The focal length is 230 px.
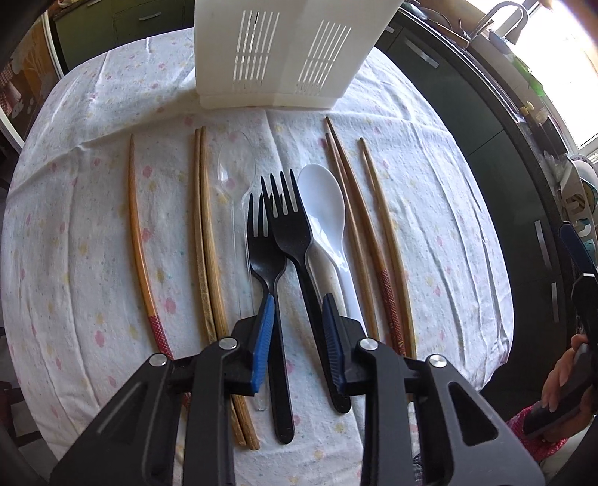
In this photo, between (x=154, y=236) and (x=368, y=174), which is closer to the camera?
(x=154, y=236)

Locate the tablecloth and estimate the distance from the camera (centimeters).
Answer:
[429,194], 21.0 centimeters

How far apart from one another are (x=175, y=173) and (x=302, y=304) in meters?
0.129

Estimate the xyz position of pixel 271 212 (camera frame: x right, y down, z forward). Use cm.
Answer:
(-1.7, -2.1, 14.6)

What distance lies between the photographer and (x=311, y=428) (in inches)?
4.81

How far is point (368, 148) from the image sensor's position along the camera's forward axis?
0.659 feet

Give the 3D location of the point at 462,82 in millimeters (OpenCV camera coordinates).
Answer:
(422, -417, 358)

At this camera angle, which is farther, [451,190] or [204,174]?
[451,190]

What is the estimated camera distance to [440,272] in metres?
0.186

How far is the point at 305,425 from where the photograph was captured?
0.400 feet

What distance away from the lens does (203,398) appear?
1.97 inches

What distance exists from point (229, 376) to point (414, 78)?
0.763 metres

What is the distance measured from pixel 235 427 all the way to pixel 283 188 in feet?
0.533

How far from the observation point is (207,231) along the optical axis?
0.139 m

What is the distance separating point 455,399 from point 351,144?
20.6 cm

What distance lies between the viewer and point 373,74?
260 mm

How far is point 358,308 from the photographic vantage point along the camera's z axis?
0.492ft
